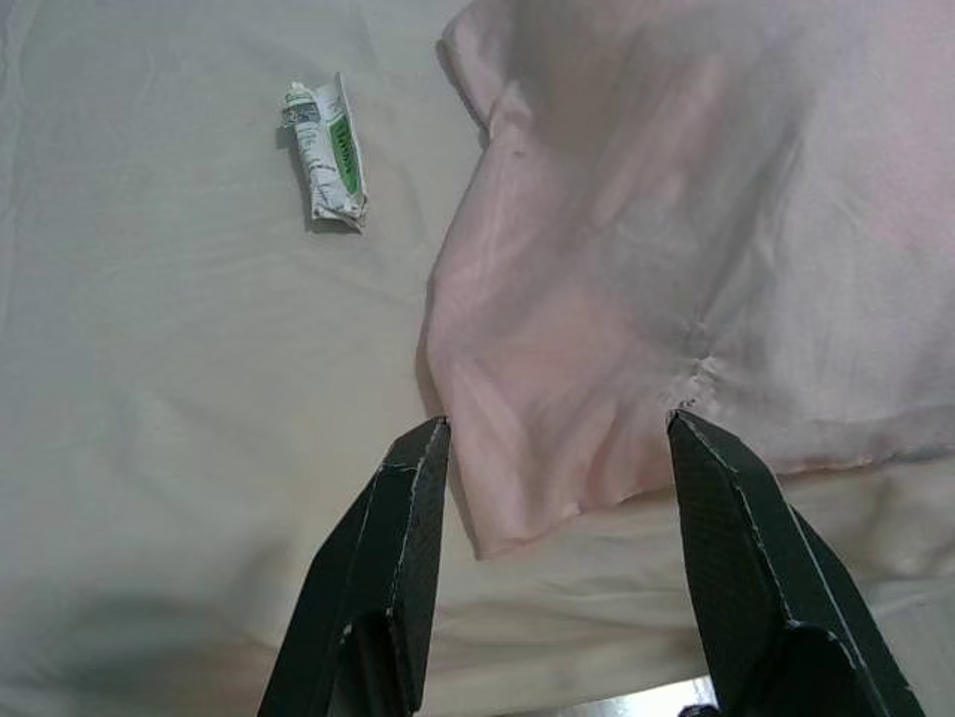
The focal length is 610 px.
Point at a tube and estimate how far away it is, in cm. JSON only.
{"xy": [330, 150], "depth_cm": 38.9}
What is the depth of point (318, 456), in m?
0.288
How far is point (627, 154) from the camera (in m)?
0.296
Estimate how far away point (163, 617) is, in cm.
25.5
